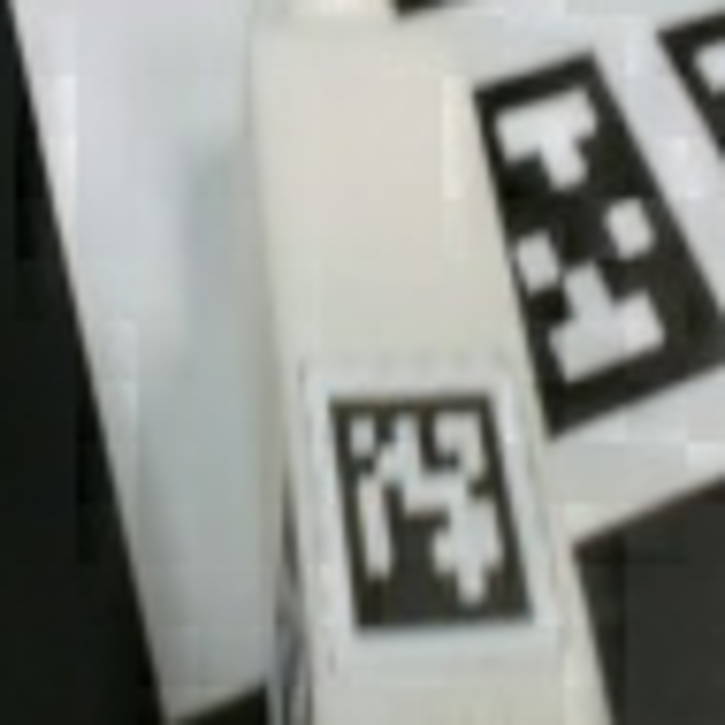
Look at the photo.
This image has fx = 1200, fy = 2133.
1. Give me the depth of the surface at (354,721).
0.119 m
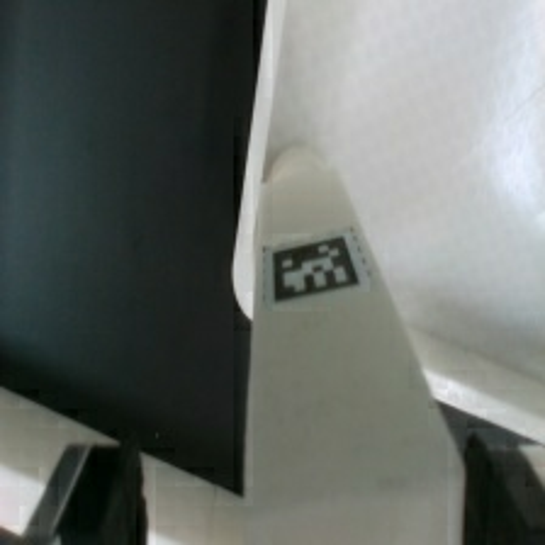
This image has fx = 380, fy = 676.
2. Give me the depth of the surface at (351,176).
0.177 m
